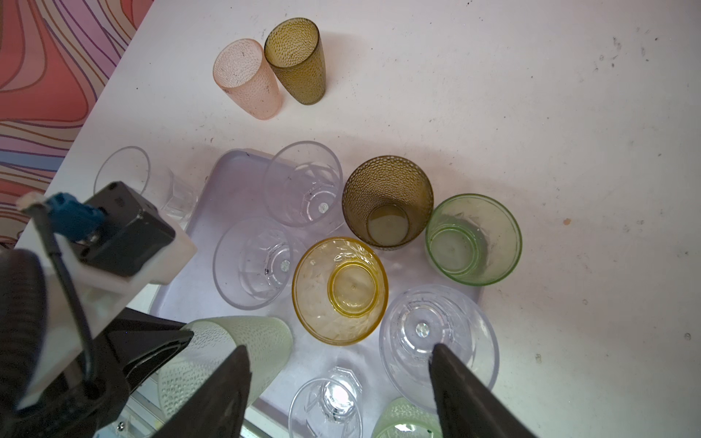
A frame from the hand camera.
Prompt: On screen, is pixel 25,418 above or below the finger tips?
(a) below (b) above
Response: a

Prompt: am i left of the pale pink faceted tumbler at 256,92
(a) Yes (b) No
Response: b

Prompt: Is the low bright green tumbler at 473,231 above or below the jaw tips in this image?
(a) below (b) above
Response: b

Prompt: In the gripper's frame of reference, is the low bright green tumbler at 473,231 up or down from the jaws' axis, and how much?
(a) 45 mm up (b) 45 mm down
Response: b

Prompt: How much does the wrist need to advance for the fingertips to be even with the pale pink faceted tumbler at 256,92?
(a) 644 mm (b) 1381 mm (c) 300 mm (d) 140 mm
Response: c

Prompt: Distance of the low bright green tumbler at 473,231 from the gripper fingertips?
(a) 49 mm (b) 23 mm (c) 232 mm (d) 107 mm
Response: c

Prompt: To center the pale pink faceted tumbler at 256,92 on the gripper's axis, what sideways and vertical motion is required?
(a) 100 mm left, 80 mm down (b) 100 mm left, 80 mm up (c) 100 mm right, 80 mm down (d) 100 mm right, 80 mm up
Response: b

